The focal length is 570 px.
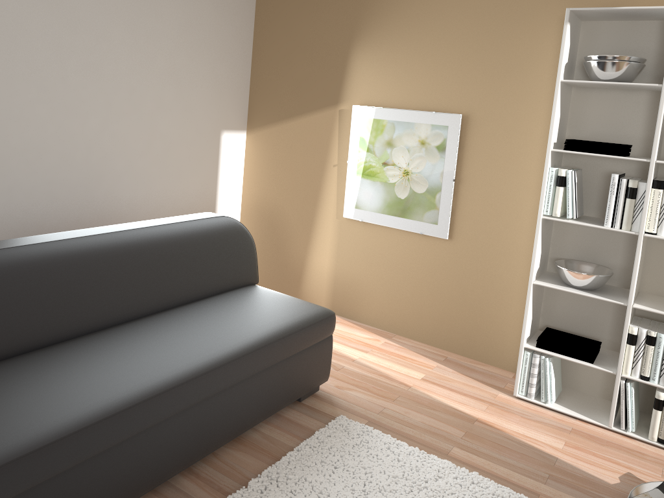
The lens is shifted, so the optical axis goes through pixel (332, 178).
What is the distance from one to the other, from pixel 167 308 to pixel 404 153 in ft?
6.10

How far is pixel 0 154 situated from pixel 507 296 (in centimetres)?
304

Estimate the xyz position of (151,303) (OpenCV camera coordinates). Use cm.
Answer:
(-86, 59, 271)

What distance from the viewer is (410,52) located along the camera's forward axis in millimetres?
3827

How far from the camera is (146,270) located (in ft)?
9.00

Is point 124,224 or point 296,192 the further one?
point 296,192

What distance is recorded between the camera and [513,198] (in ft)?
11.5

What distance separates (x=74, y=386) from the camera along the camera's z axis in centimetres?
200

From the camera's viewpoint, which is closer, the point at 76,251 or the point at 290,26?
the point at 76,251

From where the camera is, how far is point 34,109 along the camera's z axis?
3188mm

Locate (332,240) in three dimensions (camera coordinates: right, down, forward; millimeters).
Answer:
(7, 465, 4252)

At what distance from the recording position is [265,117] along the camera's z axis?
14.9ft

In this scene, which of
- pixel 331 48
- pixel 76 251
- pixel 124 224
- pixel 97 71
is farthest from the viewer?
pixel 331 48

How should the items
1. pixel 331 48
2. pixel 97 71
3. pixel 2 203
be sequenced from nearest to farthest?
pixel 2 203 → pixel 97 71 → pixel 331 48

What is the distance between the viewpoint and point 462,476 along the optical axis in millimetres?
2412

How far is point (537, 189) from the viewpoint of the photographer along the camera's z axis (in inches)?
134

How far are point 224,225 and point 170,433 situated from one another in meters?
1.33

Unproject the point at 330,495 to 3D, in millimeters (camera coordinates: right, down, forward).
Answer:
(-6, 1233, 2222)

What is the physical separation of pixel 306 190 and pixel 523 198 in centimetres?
163

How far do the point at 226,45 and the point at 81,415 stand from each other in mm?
3070

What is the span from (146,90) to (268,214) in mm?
1378

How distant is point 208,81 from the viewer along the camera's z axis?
4244 millimetres
